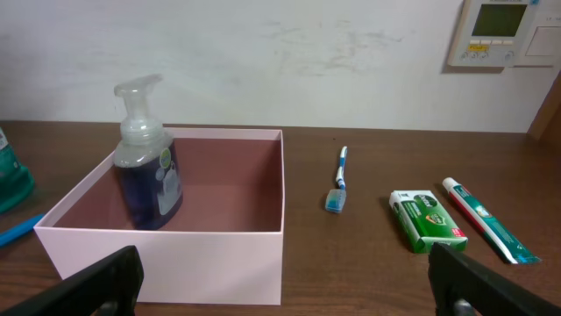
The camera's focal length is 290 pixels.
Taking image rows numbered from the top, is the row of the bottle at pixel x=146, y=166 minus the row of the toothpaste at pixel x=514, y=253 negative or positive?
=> negative
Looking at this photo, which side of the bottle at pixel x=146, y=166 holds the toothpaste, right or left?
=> right
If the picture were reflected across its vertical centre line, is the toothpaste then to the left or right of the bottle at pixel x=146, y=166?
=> left
